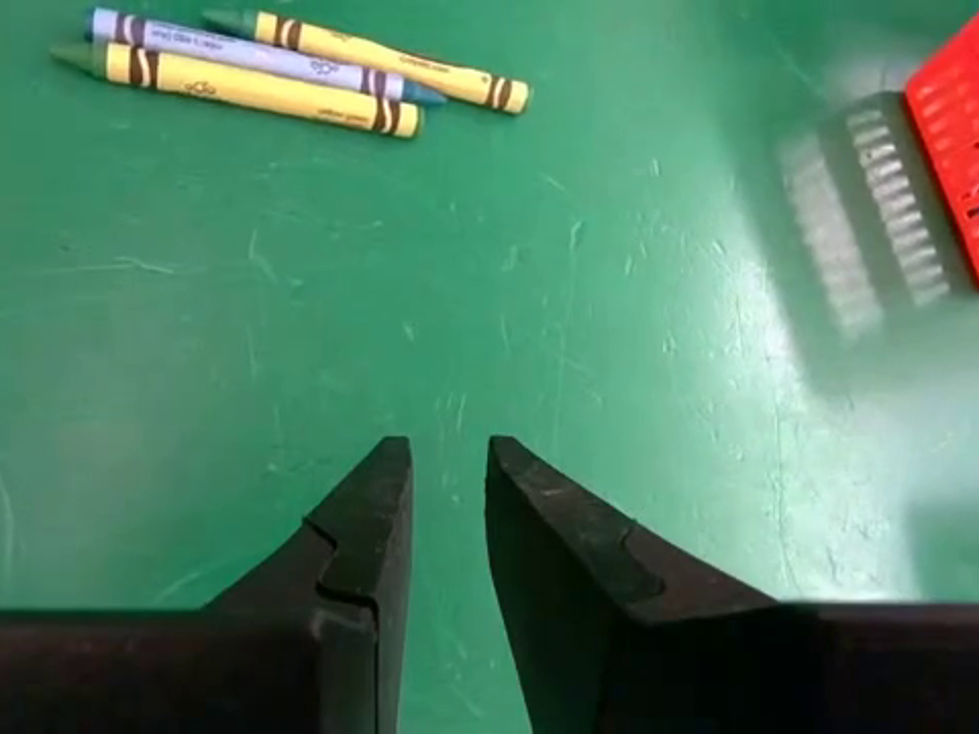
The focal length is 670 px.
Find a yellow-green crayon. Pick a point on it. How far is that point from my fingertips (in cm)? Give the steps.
Where the fingertips would meet: pixel (463, 475), depth ≈ 10.9 cm
Yellow-green crayon: pixel (127, 64), depth ≈ 15.5 cm
Ahead = object depth − fingertip depth = 15.5 − 10.9 = 4.6 cm
Right of the fingertips ≈ -7.5 cm
Down from the fingertips ≈ -8.9 cm
Total distance = √(ahead² + right² + down²) = √(4.6² + (-7.5)² + (-8.9)²) = 12.5 cm
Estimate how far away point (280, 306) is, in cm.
15.8
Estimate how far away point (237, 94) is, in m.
0.163
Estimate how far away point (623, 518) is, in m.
0.077
